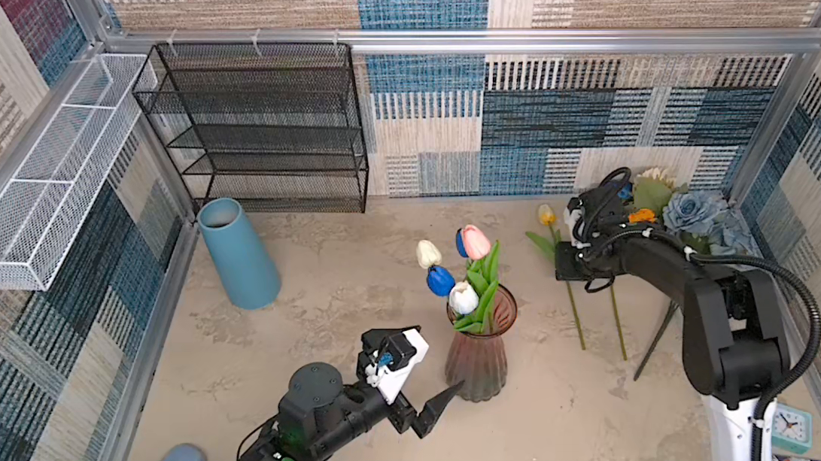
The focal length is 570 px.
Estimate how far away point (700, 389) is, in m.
0.640
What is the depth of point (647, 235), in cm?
77.8
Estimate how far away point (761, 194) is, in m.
1.207
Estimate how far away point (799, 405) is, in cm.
92.6
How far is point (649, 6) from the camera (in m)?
0.959
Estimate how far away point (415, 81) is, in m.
1.066
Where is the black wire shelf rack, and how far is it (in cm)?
(279, 126), 113.2 cm
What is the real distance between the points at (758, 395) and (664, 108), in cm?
68.1
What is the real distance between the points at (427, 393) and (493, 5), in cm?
64.6
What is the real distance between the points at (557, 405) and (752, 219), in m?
0.656
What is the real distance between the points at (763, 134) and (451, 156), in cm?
63.0
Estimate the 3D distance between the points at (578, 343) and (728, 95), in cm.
57.1
